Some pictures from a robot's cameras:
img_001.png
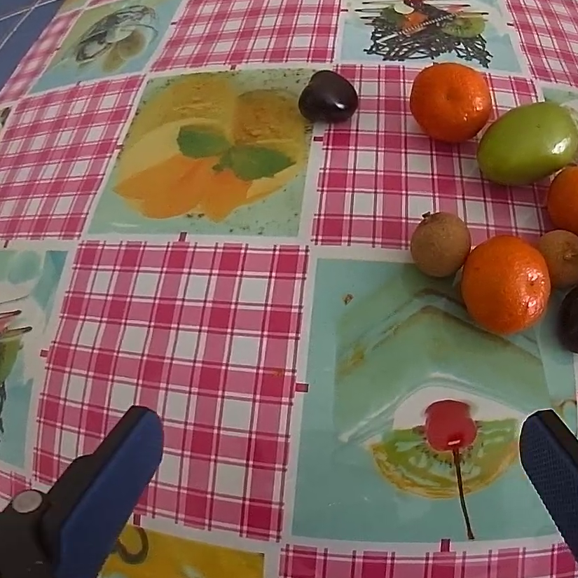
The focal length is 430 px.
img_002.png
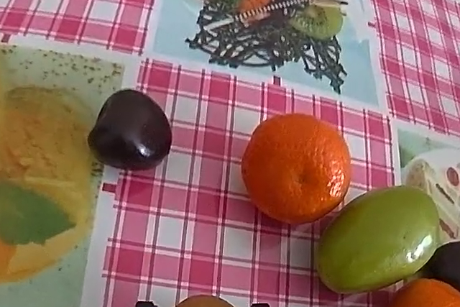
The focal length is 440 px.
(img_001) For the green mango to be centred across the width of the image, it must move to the left.
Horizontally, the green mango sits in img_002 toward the right.
